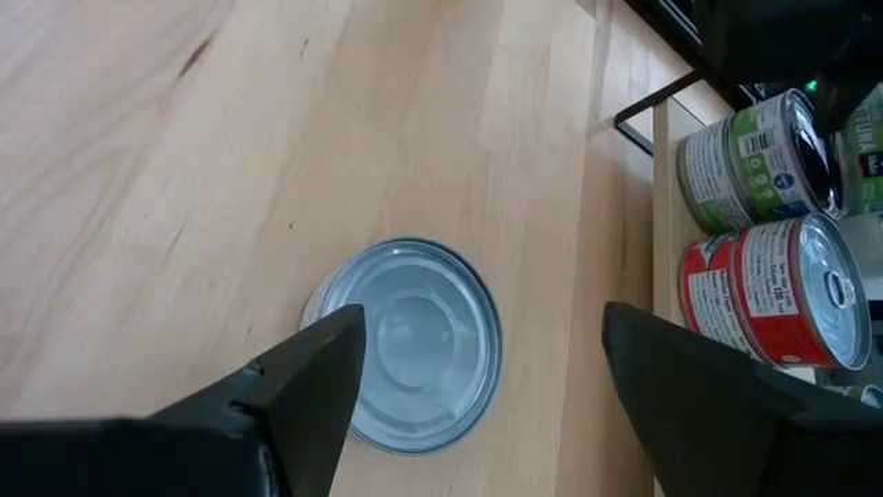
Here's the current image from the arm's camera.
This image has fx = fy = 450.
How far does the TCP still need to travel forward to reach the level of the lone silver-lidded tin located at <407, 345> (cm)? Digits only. 5.7
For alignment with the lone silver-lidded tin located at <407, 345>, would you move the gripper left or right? left
